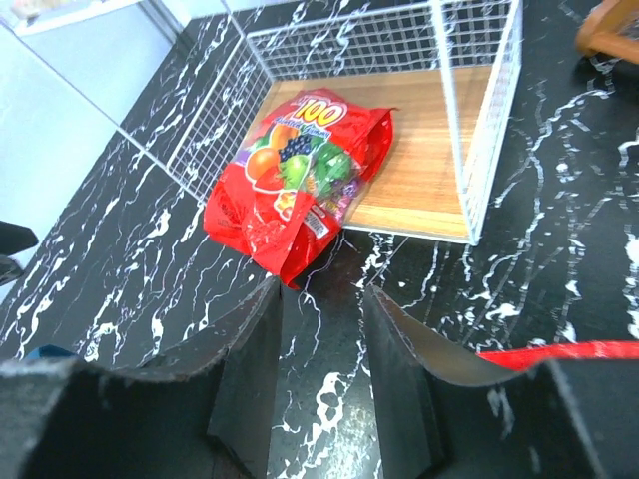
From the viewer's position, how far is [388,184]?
36.5cm

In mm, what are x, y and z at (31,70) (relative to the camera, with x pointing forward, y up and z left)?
(591, 265, 446)

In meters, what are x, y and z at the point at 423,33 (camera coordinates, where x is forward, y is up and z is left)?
(0.455, 0.247, -0.118)

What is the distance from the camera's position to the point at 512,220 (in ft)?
1.034

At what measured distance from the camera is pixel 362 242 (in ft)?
1.189

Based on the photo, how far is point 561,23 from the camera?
0.383 metres

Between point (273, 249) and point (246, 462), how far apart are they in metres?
0.253

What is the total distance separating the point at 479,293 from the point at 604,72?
232 millimetres

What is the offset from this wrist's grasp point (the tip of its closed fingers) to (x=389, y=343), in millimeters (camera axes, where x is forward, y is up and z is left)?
(-58, -4, -17)

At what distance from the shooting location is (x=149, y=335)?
1.372ft

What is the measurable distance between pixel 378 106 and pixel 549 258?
23.0cm

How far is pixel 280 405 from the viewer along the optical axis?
324 mm

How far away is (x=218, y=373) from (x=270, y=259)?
0.871 ft

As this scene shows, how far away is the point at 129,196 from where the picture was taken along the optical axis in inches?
21.79

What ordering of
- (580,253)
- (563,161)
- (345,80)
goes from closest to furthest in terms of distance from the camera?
(580,253)
(563,161)
(345,80)

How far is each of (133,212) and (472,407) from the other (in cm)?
56.2

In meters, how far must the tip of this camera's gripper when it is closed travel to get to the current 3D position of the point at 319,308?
0.204

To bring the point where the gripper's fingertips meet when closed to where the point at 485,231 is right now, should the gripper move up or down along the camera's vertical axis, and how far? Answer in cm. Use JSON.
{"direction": "up", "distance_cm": 3.0}

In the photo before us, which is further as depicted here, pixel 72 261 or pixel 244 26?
pixel 244 26

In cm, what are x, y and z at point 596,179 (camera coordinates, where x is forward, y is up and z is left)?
(30.2, 5.1, -21.4)

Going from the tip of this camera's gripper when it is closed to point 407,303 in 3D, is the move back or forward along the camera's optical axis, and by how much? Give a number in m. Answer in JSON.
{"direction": "forward", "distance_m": 0.170}

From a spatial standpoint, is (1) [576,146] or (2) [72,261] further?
(2) [72,261]

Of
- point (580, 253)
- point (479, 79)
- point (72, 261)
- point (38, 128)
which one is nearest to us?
point (580, 253)

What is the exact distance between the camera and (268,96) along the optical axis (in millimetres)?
505

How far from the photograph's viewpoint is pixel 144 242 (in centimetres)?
49.2

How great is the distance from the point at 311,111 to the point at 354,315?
0.189 meters

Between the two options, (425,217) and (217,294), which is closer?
(425,217)
